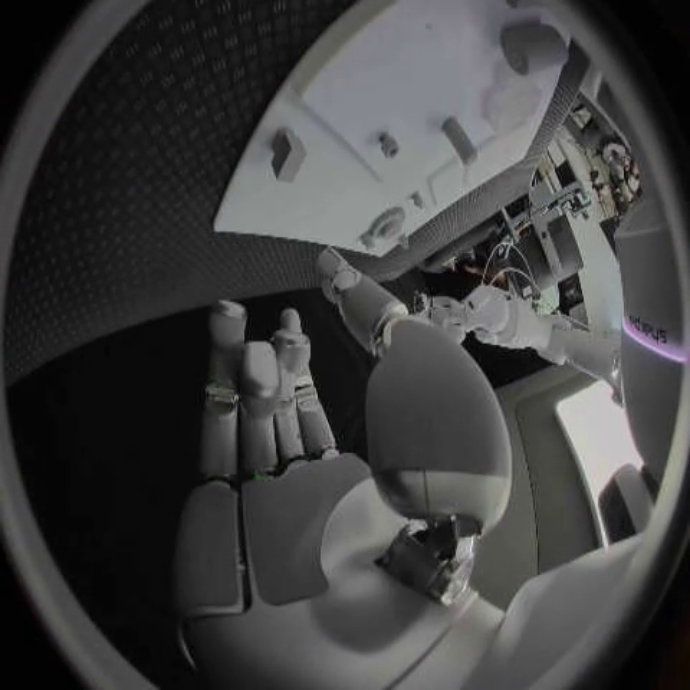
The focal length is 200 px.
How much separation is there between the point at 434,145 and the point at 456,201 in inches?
10.05

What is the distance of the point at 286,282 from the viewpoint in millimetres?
331

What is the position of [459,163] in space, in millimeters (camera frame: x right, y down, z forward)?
(161, -197, 188)

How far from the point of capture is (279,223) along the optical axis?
182 millimetres

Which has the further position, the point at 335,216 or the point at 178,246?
the point at 335,216

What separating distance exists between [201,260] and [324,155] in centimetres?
14.3

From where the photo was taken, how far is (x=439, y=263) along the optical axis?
59.24 inches

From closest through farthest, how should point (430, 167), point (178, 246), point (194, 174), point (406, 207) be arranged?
point (194, 174)
point (178, 246)
point (430, 167)
point (406, 207)

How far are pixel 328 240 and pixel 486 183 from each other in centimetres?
36.8

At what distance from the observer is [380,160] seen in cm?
14.2

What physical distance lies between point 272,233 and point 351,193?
9.4cm

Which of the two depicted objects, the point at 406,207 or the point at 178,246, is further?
the point at 406,207

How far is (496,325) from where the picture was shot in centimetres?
37.0

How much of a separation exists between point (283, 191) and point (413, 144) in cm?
12.4

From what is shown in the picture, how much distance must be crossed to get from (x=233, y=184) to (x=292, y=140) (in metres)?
0.055

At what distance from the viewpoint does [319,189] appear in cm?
16.4

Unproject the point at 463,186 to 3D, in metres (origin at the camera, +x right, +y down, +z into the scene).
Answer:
(0.221, -0.227, 0.260)

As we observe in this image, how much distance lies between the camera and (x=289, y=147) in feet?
0.290

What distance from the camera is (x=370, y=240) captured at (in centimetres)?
29.4

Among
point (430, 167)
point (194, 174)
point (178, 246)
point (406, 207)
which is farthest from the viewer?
point (406, 207)

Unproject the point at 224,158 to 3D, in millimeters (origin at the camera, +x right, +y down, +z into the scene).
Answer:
(-77, -100, 94)

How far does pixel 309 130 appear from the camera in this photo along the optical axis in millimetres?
102

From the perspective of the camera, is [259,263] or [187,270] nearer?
[187,270]
